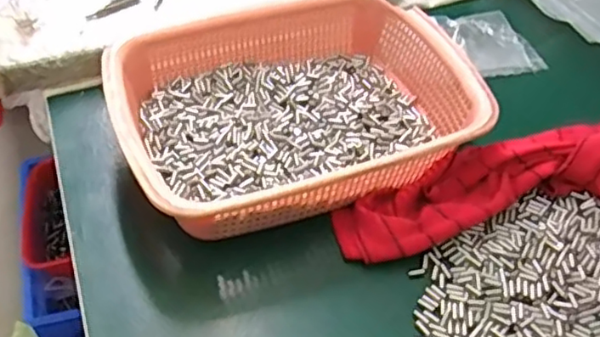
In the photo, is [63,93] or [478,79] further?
[63,93]

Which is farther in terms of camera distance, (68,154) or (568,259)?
(68,154)

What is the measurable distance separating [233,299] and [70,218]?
0.147m

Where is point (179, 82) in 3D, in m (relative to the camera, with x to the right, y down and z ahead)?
(-0.111, -0.079, 0.583)

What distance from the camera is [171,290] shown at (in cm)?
47.4

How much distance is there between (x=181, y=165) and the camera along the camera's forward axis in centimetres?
50.1

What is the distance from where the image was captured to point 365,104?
585 millimetres

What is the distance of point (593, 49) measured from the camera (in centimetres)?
71.2

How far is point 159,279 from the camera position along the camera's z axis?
0.479 m

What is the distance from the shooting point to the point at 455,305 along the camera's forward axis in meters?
0.473

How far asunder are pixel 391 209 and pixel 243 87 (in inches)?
7.15

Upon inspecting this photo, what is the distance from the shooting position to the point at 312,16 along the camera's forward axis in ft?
2.003

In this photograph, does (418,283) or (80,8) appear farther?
(80,8)

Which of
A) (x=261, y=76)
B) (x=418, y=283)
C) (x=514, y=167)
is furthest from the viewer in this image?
(x=261, y=76)

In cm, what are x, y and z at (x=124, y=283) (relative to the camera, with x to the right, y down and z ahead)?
(-13.1, 8.6, 47.1)

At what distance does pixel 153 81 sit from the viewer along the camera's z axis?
58.3cm

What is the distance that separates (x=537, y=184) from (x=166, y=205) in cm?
30.8

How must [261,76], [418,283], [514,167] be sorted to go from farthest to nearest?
[261,76], [514,167], [418,283]

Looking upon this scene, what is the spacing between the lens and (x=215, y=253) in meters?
0.502

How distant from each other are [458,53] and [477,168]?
10.4cm

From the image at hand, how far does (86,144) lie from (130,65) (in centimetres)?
8.5

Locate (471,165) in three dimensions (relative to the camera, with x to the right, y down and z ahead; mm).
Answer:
(143, -3, 536)

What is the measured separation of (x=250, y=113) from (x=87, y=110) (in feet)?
0.526
